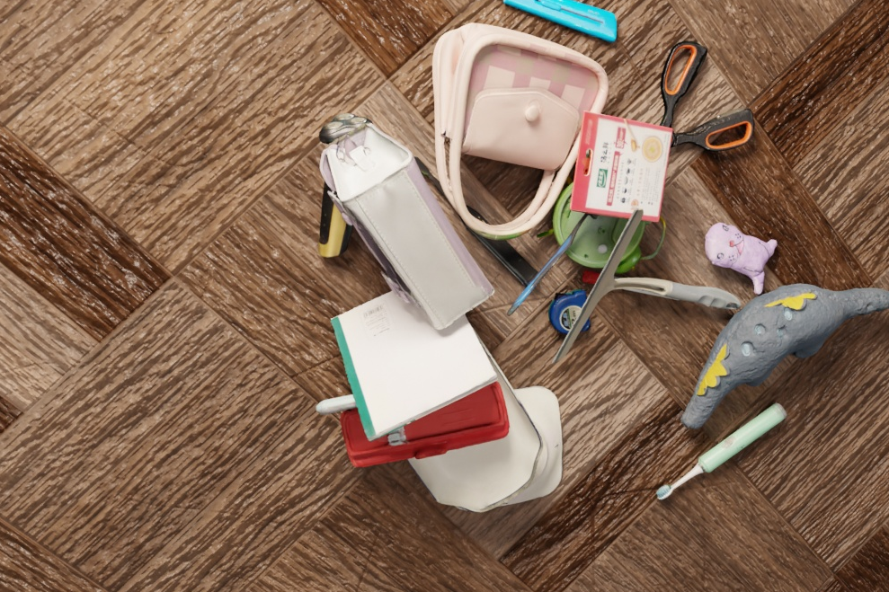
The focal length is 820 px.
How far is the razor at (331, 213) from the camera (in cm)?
95.0
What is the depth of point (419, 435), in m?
0.909
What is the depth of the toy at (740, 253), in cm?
111.9
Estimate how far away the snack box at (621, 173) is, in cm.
96.5
